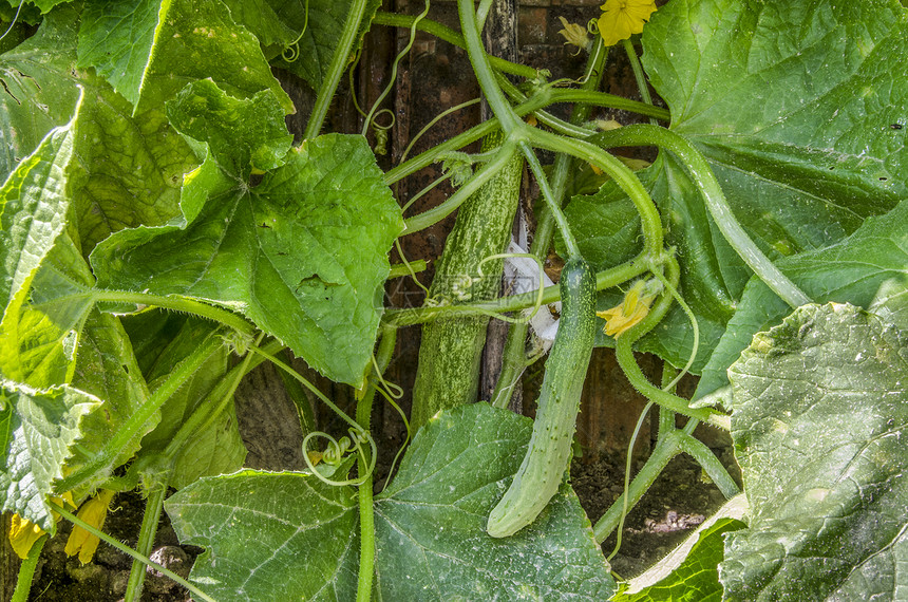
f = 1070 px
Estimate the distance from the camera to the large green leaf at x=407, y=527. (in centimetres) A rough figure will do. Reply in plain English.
Around 66 centimeters.
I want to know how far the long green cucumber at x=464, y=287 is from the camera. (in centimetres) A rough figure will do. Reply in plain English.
I'd estimate 71 centimeters.
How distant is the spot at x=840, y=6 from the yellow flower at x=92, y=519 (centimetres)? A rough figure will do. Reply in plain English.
Somewhere around 56 centimeters.
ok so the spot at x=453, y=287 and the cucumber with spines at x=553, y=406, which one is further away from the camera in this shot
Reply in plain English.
Probably the spot at x=453, y=287.
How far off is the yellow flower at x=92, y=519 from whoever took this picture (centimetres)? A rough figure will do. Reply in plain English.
The yellow flower at x=92, y=519 sits about 68 centimeters away.
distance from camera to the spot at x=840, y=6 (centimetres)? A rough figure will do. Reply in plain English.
It's about 65 centimeters away.
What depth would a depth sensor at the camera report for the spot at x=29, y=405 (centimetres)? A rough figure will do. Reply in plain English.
About 53 centimeters from the camera.
